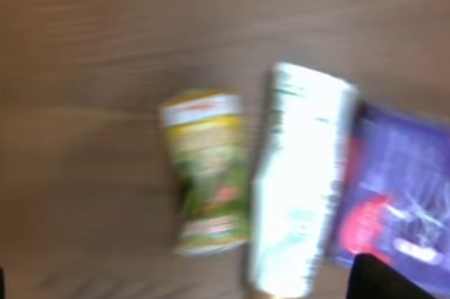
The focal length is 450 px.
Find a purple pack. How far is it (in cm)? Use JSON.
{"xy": [434, 172], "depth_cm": 33.9}
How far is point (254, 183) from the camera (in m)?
0.407
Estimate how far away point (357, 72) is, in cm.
39.8
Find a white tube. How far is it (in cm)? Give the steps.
Position in the image: (298, 179)
Edge pixels: (254, 189), (336, 204)
Span in pixels = sqrt((336 - 254)^2 + (204 - 189)^2) = 83 px
Real span ≈ 6.6 cm
Depth = focal length * real span / span in pixels = 450 * 6.6 / 83 = 35.8 cm
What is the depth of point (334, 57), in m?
0.400
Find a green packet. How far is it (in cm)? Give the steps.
Position in the image: (202, 123)
Edge pixels: (200, 92), (216, 250)
Span in pixels = sqrt((216 - 200)^2 + (250 - 92)^2) = 159 px
Real span ≈ 12.8 cm
Depth = focal length * real span / span in pixels = 450 * 12.8 / 159 = 36.2 cm
